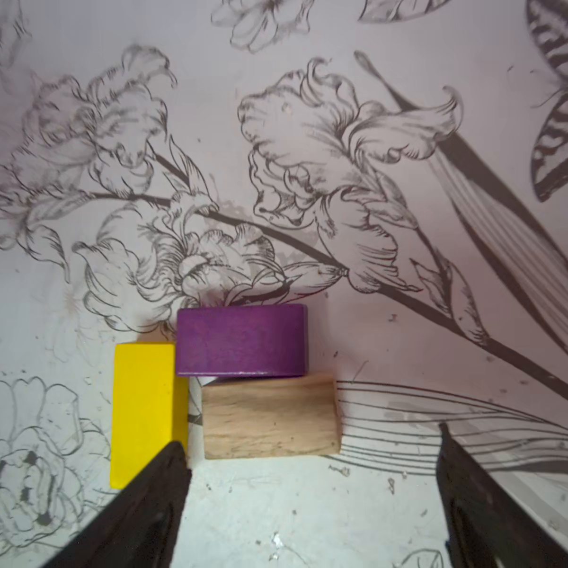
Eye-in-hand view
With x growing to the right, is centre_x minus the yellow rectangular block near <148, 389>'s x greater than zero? Yes
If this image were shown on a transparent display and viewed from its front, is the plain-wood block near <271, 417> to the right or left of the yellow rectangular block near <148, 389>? Right
